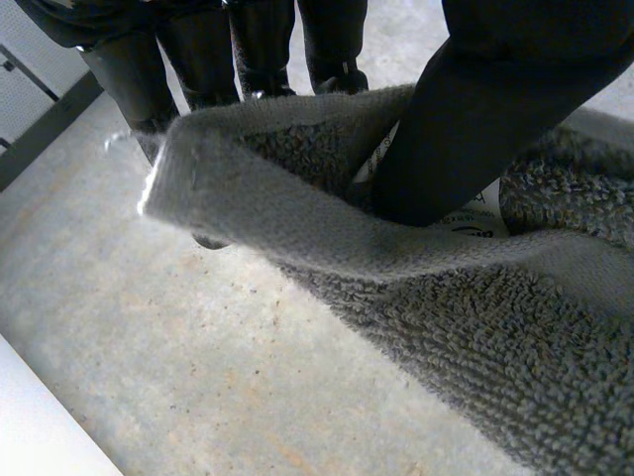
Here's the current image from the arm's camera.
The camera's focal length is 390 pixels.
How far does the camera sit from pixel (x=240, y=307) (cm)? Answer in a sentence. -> From where the picture was taken, pixel (x=240, y=307) is about 83.2 cm away.
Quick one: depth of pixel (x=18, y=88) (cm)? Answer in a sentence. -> Looking through the camera, pixel (x=18, y=88) is about 110.9 cm away.
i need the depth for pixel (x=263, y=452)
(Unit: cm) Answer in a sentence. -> Measured from the camera, pixel (x=263, y=452) is 69.5 cm away.
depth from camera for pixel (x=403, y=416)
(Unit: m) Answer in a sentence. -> Along the camera's viewing axis, pixel (x=403, y=416) is 0.671 m out.
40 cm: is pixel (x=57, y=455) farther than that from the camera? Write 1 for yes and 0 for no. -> 1
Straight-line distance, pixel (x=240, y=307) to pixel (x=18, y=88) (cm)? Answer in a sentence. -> The distance separating pixel (x=240, y=307) and pixel (x=18, y=88) is roughly 94.9 cm.
